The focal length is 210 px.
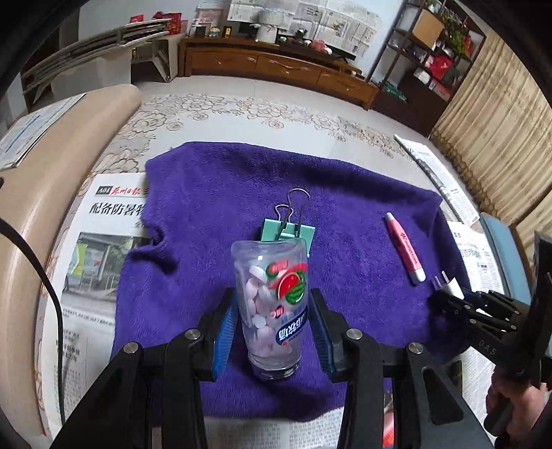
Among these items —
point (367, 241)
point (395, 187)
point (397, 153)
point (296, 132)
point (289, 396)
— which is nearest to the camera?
point (289, 396)

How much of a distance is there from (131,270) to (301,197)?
0.537 ft

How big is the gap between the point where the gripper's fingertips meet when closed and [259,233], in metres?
0.062

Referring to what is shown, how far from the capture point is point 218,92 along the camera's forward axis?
1.199 m

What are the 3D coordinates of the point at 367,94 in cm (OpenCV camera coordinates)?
(90.8, -140.0, 152.9)

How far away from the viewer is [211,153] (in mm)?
178

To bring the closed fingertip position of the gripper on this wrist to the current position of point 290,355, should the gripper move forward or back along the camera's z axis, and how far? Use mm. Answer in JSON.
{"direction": "back", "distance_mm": 33}

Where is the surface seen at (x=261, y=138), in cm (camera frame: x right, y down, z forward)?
(-1.5, -13.6, 26.0)

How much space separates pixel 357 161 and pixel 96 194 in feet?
1.135

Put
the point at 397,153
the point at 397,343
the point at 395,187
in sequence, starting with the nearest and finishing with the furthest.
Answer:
the point at 397,343
the point at 395,187
the point at 397,153

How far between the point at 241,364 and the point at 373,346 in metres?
0.089

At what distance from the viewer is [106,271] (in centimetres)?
13.1

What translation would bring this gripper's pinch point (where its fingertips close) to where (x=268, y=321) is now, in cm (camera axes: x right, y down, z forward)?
(-0.1, 0.1, -4.2)

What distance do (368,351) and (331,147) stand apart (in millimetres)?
290

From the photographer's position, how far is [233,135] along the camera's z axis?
0.822 ft

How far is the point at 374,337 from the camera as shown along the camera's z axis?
15.0 centimetres

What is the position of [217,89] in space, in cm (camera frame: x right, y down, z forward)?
(-40.1, -109.8, 122.3)

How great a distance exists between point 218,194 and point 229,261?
64mm

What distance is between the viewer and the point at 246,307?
3.59 inches

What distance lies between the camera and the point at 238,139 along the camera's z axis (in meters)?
0.248

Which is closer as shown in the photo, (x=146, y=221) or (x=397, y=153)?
(x=146, y=221)

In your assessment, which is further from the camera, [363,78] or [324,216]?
[363,78]

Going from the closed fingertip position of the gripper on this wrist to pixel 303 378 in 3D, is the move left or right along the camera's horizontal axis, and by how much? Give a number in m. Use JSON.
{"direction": "right", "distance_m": 0.021}

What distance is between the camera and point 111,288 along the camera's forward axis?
0.414 feet

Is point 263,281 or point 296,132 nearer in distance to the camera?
point 263,281

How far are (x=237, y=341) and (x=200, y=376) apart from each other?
6.9cm

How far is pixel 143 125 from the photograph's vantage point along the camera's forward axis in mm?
232
